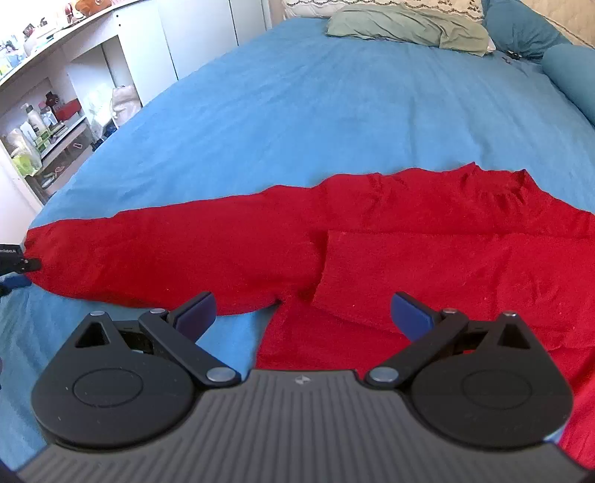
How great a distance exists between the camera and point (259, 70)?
619 millimetres

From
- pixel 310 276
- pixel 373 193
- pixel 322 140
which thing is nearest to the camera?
pixel 310 276

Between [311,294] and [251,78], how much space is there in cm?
57.6

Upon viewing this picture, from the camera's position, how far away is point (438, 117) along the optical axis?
1.331ft

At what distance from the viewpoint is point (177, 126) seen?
45.4 cm

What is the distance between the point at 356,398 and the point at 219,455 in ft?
0.099

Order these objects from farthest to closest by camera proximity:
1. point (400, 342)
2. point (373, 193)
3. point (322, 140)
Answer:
point (322, 140) > point (373, 193) > point (400, 342)

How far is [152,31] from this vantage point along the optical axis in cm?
54.7

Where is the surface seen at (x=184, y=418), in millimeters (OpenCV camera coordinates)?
(-24, 36, 43)

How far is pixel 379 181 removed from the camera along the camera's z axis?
0.305m

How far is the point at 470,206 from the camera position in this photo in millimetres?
266

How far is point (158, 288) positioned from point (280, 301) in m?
0.121

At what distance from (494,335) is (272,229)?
0.745 feet

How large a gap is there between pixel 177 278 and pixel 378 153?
0.928ft

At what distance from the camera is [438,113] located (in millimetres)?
414

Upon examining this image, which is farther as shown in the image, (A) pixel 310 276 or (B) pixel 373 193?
(B) pixel 373 193

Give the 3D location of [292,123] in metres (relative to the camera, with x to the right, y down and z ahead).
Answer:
(-0.016, -0.182, 0.414)

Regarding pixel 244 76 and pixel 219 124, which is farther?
pixel 244 76

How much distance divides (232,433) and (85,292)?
298mm

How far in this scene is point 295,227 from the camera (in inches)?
10.63

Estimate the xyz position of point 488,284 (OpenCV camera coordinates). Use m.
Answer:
(0.163, 0.041, 0.201)

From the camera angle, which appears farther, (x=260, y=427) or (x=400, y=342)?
(x=400, y=342)

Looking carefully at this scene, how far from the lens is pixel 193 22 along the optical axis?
692 millimetres
